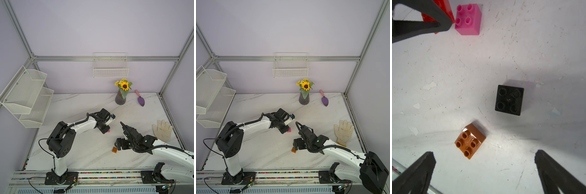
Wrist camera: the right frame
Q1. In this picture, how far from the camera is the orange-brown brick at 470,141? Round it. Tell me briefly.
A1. About 15 centimetres.

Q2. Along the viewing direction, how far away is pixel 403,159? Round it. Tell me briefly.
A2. Looks like 22 centimetres.

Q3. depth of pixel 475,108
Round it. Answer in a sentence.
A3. Its depth is about 17 centimetres.

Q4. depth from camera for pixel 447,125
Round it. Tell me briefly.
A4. Around 19 centimetres.

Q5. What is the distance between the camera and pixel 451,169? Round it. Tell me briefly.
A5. Close to 19 centimetres.

